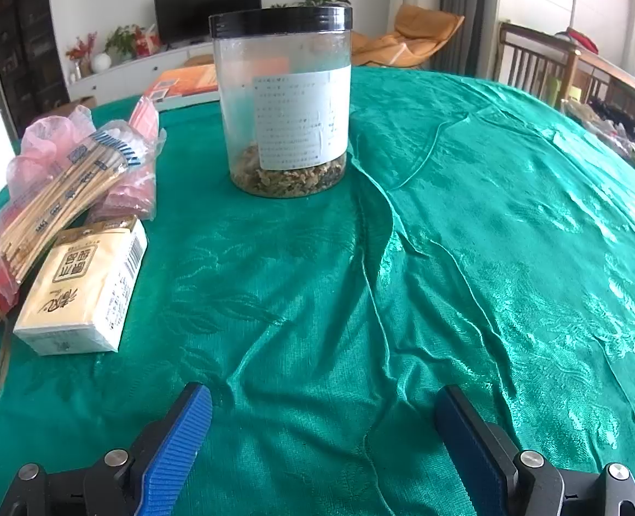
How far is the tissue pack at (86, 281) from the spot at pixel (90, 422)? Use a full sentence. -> From the tissue pack at (86, 281) to the spot at pixel (90, 422) it is 62 mm.
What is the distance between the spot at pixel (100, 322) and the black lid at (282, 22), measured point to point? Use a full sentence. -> The real-world distance between the spot at pixel (100, 322) and the black lid at (282, 22) is approximately 164 mm.
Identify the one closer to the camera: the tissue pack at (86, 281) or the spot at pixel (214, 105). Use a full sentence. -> In the comparison between the tissue pack at (86, 281) and the spot at pixel (214, 105), the closer to the camera is the tissue pack at (86, 281).
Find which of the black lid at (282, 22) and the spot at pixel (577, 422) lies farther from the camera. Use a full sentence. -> Between the black lid at (282, 22) and the spot at pixel (577, 422), the object deeper in the scene is the black lid at (282, 22).
